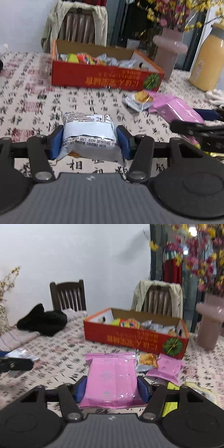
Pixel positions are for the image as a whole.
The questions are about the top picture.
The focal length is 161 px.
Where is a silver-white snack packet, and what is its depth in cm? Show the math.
Pixel: (88, 131)
Opposite edges: (62, 136), (117, 140)
Apparent size = sqrt((117 - 62)**2 + (140 - 136)**2) = 55 px
Actual size ~ 4.4 cm
Distance = focal length * actual size / apparent size = 161 * 4.4 / 55 = 12.9 cm
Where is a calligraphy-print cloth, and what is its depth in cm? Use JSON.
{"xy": [8, 110], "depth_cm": 29.0}
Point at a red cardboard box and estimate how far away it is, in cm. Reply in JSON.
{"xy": [107, 78], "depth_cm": 42.2}
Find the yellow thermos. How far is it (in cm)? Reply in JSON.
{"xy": [210, 60], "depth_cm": 54.5}
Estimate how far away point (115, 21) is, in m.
1.980
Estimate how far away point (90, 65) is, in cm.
39.4
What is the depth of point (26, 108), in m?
0.308
